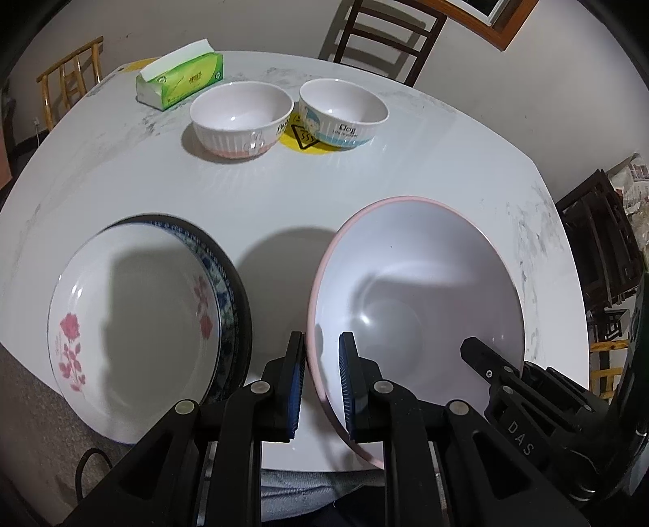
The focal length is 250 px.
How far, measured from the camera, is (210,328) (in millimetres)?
159

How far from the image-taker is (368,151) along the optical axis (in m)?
0.309

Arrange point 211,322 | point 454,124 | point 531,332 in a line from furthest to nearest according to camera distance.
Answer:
point 454,124
point 531,332
point 211,322

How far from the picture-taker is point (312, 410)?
0.601 feet

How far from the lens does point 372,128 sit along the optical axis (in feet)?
0.811

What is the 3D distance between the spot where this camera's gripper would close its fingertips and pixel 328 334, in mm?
21

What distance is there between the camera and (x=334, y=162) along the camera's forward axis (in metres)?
0.285

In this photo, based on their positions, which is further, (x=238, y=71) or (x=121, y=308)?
(x=238, y=71)

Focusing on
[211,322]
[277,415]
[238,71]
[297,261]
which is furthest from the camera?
[238,71]

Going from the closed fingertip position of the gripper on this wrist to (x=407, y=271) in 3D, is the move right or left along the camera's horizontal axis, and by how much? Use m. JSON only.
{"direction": "right", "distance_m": 0.062}

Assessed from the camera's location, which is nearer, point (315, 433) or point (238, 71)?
point (315, 433)

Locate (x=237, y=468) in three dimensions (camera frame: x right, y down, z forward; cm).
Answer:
(-2.0, 4.6, 4.3)

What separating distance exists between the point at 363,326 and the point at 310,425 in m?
0.095

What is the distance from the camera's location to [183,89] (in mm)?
262

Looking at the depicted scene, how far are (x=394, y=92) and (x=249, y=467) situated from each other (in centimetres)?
60.2

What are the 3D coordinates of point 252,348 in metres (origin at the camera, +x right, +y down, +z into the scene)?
(-0.057, 0.059, 0.190)

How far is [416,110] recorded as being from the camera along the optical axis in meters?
0.403

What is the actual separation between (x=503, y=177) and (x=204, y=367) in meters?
0.599

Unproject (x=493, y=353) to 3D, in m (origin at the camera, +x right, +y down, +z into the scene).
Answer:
(0.111, 0.052, 0.131)

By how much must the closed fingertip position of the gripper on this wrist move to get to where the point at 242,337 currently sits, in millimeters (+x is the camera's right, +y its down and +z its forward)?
(-57, 10, 37)

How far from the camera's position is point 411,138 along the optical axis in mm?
350

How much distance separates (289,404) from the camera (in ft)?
0.237

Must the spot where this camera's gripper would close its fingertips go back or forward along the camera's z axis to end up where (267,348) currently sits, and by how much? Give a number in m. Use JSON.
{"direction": "forward", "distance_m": 0.063}

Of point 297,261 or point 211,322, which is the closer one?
point 211,322

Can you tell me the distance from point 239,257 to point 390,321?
0.459 feet

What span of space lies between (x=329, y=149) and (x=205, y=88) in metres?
0.262

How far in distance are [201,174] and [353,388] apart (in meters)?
0.265
